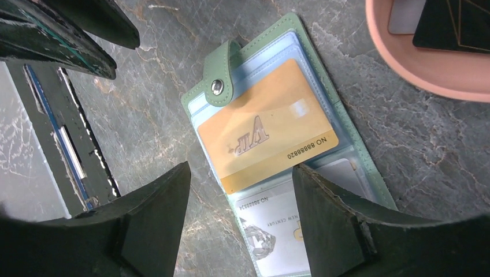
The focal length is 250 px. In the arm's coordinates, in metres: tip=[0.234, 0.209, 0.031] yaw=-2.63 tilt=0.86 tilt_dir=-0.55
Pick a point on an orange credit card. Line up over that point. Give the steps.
Orange credit card: at (269, 131)
Spot straight below the gripper: (251, 162)
Offset right in the image ≈ 0.012 m
Offset up in the image ≈ 0.022 m
Image right, in the arm's axes = (cos(yaw), sin(yaw)) = (cos(-2.63), sin(-2.63)) = (-0.872, -0.490)
Image up, in the arm's axes = (-sin(yaw), cos(yaw)) = (0.490, -0.872)
Move = offset right × image right + offset up × image up = 0.012 × (-0.872, -0.490) + 0.022 × (0.490, -0.872) = (0.000, -0.025) m
Goal = tip + move = (0.234, 0.209) + (0.000, -0.025) = (0.234, 0.184) m
Length of the move = √(0.000² + (-0.025)²) = 0.025 m
Already lined up (within 0.02 m)? 0.025 ≥ 0.02, so no
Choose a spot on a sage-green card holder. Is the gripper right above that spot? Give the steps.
Sage-green card holder: at (238, 66)
Spot straight below the gripper: (251, 162)
Offset right in the image ≈ -0.011 m
Offset up in the image ≈ 0.061 m
Image right, in the arm's axes = (cos(yaw), sin(yaw)) = (cos(-2.63), sin(-2.63)) = (-0.872, -0.490)
Image up, in the arm's axes = (-sin(yaw), cos(yaw)) = (0.490, -0.872)
Move = offset right × image right + offset up × image up = -0.011 × (-0.872, -0.490) + 0.061 × (0.490, -0.872) = (0.039, -0.048) m
Goal = tip + move = (0.234, 0.209) + (0.039, -0.048) = (0.273, 0.161) m
Length of the move = √(0.039² + (-0.048)²) = 0.062 m
Lined up (within 0.02 m)? 0.062 ≥ 0.02, so no
